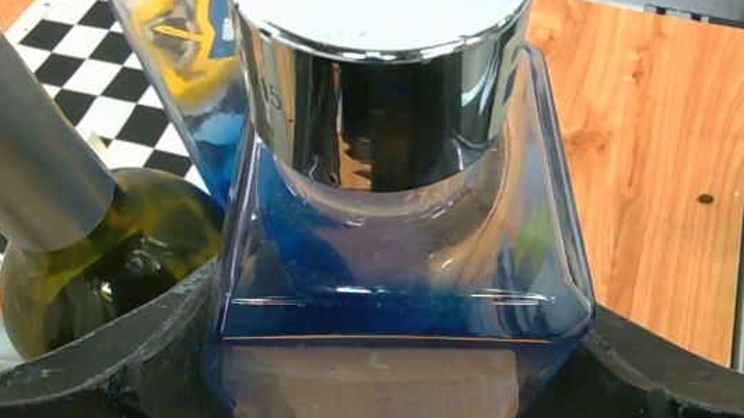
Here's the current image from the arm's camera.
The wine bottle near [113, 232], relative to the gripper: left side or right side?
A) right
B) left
B) left

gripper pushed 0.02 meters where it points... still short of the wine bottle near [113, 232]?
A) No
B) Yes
A) No

